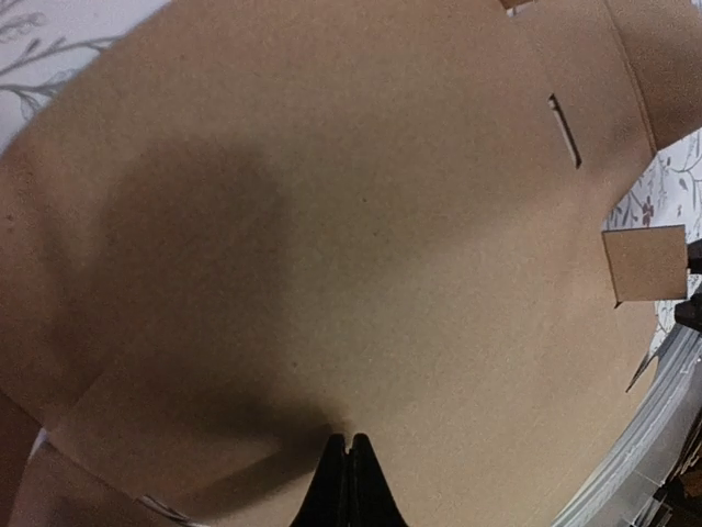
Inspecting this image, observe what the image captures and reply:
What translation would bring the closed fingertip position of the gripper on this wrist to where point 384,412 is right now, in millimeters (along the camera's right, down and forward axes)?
(10, -7, 10)

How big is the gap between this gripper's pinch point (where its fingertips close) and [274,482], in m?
0.024

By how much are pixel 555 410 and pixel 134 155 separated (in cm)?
18.8

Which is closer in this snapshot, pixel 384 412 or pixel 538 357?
pixel 384 412

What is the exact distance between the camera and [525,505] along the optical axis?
0.164 meters

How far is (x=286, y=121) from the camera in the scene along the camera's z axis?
0.077 meters

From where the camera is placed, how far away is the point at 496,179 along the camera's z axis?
0.104 metres

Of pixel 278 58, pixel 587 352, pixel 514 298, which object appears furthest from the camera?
pixel 587 352

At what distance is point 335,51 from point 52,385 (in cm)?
10.2

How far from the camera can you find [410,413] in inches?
4.23

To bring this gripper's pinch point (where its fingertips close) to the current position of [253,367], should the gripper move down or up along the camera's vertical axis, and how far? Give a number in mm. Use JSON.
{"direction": "up", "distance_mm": 27}

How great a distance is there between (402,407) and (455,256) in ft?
0.156

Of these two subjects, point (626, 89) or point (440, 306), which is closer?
point (440, 306)

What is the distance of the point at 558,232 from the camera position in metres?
0.121

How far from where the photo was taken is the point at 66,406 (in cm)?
6.6

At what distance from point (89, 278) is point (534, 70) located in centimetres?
13.9

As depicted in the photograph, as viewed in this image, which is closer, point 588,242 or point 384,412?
point 384,412

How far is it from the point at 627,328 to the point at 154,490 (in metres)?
0.231

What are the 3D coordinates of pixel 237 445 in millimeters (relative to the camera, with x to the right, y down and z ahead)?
(-29, 49, 86)

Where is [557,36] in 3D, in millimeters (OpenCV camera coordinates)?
(77, -81, 106)

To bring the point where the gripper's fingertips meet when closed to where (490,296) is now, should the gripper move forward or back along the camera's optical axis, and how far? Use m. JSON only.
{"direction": "forward", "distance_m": 0.019}

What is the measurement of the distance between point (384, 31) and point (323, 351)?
8.1 centimetres

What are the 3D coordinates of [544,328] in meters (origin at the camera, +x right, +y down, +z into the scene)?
(0.076, 0.027, 0.129)

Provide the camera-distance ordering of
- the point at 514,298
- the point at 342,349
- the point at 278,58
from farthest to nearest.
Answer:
the point at 514,298 → the point at 342,349 → the point at 278,58

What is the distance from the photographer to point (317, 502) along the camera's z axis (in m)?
0.062

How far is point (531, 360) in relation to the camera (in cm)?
12.9

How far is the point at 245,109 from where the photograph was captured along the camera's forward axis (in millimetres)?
72
